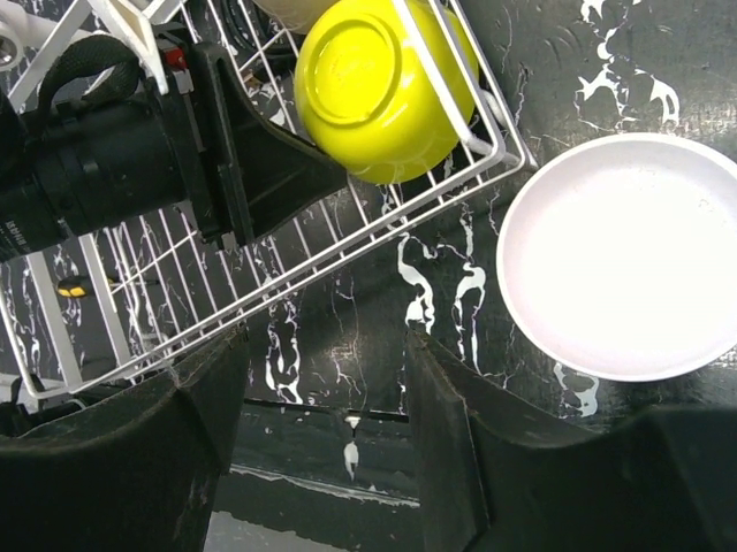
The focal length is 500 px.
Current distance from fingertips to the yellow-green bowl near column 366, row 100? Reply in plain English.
The distance separating the yellow-green bowl near column 366, row 100 from the fingertips is 162 mm.
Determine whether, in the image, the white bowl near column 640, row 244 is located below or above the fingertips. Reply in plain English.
The white bowl near column 640, row 244 appears above the fingertips in the image.
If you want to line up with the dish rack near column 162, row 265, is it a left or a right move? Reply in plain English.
With respect to the fingers, the dish rack is located on the left.
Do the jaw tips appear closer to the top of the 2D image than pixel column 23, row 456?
Yes.
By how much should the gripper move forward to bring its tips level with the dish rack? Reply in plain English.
Along where the gripper points, the separation between its tips and the dish rack is 260 mm.
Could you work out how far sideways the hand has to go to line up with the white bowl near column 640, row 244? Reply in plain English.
The left-right offset of the white bowl near column 640, row 244 with respect to the end effector is 155 mm to the right.
